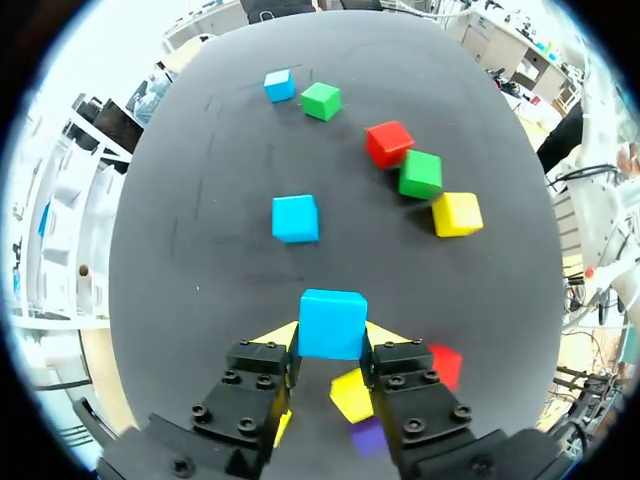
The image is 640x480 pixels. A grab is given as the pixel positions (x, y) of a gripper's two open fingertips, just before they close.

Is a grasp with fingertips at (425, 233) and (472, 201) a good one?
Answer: Yes

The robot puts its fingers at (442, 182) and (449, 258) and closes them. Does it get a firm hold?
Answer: No

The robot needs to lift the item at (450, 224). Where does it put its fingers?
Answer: [[444, 261], [460, 182]]

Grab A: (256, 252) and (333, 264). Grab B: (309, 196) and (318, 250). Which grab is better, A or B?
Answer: B

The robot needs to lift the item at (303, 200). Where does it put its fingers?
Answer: [[269, 225], [331, 222]]

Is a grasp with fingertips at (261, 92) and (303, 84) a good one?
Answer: Yes

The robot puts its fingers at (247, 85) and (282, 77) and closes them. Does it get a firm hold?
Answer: No

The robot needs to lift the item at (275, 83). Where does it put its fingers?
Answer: [[262, 94], [301, 87]]

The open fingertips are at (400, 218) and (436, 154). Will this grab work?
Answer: Yes

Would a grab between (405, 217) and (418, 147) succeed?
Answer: No

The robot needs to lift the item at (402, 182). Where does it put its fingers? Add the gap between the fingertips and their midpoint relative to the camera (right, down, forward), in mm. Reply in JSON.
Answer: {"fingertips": [[387, 170], [443, 184]], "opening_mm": 55, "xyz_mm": [80, -61, 175]}

